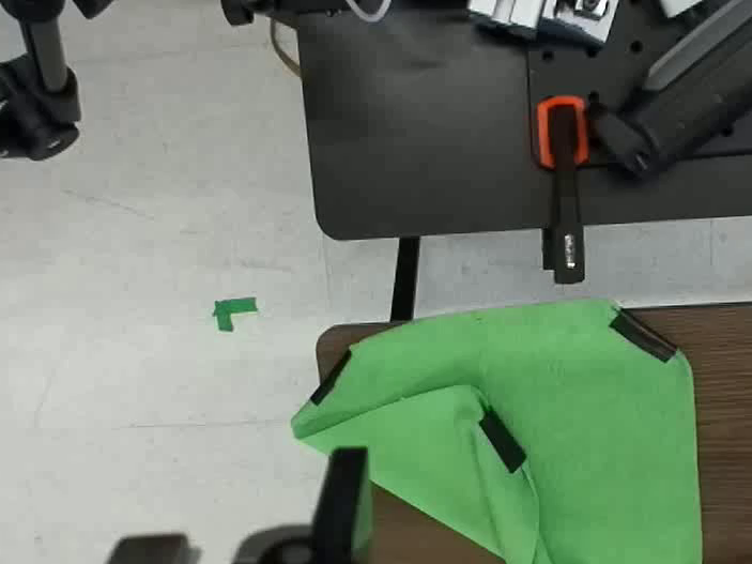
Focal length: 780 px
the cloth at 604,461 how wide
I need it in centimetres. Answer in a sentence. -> From the image, the width of the cloth at 604,461 is estimated at 27.5 centimetres.
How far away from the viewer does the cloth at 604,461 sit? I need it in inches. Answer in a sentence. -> The camera sees the cloth at 604,461 at a depth of 22.4 inches.
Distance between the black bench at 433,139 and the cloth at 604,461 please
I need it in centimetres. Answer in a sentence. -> distance from the black bench at 433,139 to the cloth at 604,461 is roughly 25.4 centimetres
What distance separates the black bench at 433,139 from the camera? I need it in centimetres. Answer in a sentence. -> Measured from the camera, the black bench at 433,139 is 48.8 centimetres away.
